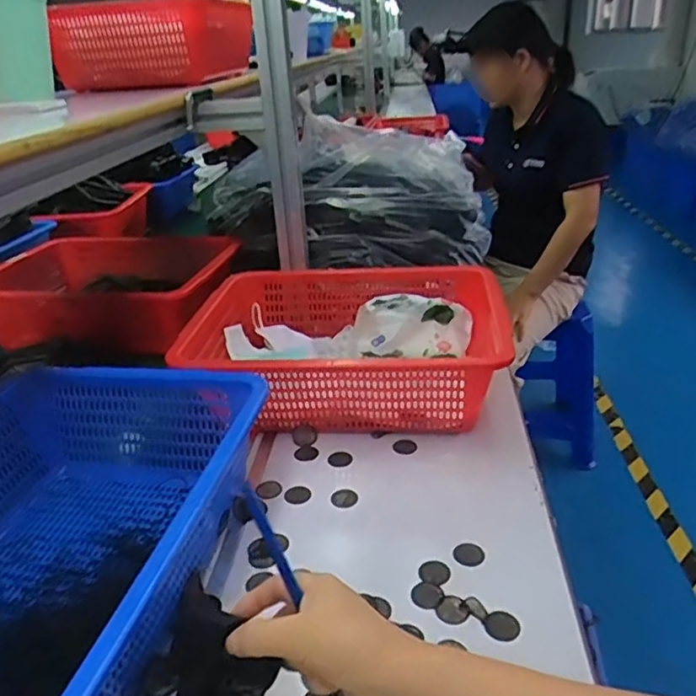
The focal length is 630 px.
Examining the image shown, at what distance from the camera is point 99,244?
1.173 m

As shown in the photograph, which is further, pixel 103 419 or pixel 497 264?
pixel 497 264

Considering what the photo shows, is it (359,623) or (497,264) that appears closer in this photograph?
(359,623)

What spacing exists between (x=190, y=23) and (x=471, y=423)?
2.194ft

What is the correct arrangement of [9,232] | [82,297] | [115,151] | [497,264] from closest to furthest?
[115,151] < [82,297] < [9,232] < [497,264]

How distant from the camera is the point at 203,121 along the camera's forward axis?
0.858 m

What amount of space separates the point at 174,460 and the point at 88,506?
96 mm

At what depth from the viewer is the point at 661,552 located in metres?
1.472

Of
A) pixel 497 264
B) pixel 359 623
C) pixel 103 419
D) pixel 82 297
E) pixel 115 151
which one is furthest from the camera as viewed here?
pixel 497 264

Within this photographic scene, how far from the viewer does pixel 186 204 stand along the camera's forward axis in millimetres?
1688

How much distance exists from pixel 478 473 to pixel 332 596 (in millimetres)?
309

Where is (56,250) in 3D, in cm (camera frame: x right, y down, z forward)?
(-53.3, -17.8, 115.1)

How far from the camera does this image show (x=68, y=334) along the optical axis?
2.945 ft

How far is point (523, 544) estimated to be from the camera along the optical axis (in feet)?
1.910

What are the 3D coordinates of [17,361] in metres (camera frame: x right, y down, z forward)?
(-0.469, 0.020, 0.891)

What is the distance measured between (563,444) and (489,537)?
48.73 inches

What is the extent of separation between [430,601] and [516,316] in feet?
3.546

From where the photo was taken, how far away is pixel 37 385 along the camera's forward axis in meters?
0.680

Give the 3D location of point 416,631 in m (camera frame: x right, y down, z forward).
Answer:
(0.055, 0.227, 0.502)

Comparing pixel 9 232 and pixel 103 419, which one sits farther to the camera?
pixel 9 232

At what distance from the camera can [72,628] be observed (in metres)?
0.522

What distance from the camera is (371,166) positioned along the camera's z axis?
3.387ft

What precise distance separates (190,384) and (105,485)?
0.148 meters
